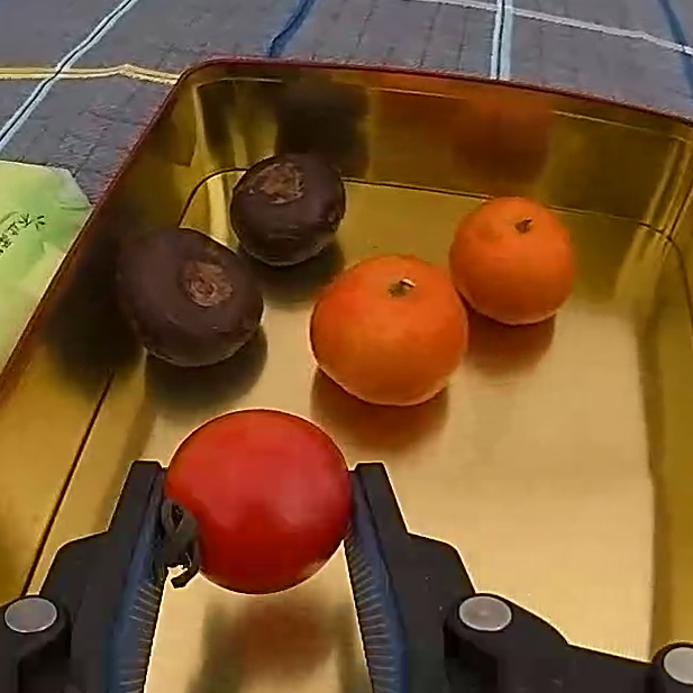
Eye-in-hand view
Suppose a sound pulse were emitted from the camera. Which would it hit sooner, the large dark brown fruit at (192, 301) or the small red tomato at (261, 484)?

the small red tomato

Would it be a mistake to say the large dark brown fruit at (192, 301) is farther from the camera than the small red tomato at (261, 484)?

no

